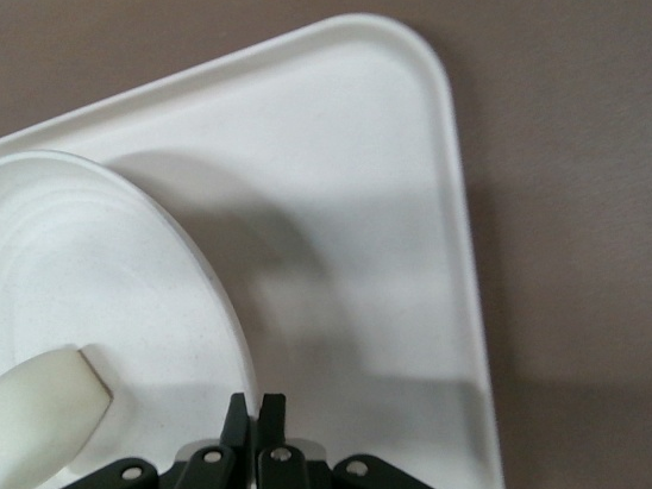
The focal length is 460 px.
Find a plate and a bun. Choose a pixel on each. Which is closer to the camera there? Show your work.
Plate: at (49, 263), depth ≈ 20.9 cm
Bun: at (30, 419), depth ≈ 18.1 cm
Comparison: 18.1 < 20.9
Closer to the camera: bun
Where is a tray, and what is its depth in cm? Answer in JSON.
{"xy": [381, 202], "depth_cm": 15.9}
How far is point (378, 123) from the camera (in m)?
0.16
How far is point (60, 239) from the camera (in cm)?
20.4
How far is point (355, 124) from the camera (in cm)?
16.1
